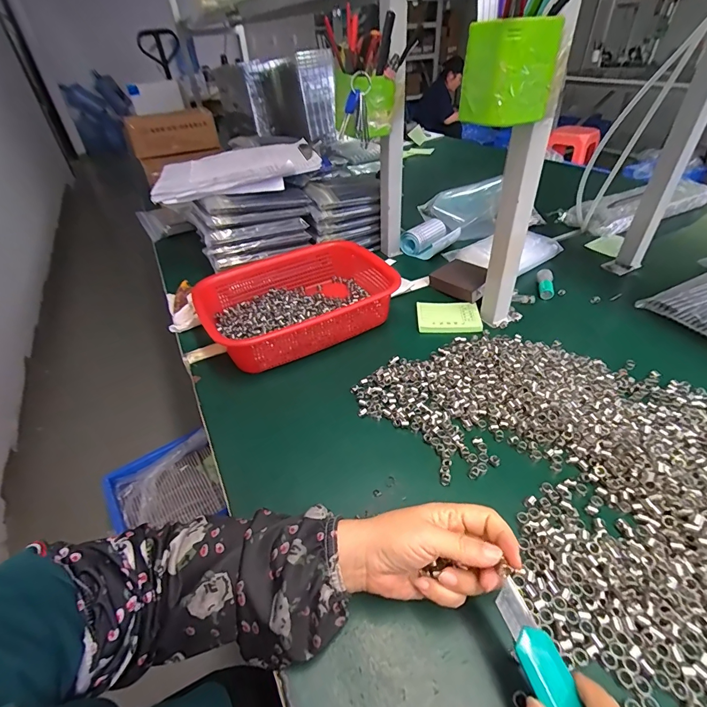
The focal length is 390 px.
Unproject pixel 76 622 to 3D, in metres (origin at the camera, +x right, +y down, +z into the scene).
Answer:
(-0.174, 0.169, 0.242)

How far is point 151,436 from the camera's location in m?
1.944

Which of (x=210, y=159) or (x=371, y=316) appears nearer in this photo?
(x=371, y=316)

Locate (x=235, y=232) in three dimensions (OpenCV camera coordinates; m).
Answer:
(-0.213, -0.218, 0.694)

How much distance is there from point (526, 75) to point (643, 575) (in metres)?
0.451

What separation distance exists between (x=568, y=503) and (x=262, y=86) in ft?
6.983

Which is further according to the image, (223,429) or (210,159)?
(210,159)

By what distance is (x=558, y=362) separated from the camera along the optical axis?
507 mm

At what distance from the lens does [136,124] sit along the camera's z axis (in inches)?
48.68

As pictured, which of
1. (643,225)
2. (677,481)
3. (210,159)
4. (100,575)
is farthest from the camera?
(210,159)

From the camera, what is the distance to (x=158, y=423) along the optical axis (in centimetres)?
194.5

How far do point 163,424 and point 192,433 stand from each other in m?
0.895

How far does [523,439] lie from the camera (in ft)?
1.410

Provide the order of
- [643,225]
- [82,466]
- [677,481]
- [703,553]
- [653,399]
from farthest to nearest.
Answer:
[82,466] → [643,225] → [653,399] → [677,481] → [703,553]

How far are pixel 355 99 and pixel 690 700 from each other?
728mm

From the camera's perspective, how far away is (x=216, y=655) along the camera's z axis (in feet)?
1.575

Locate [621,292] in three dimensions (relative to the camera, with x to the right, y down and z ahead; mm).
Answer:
(471, -108, 678)

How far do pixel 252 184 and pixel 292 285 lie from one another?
0.641 ft

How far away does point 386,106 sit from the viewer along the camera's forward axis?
24.28 inches

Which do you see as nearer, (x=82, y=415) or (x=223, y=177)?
(x=223, y=177)

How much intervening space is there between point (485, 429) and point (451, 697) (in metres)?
0.247

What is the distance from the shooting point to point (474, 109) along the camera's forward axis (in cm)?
40.2

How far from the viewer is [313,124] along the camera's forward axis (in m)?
1.775
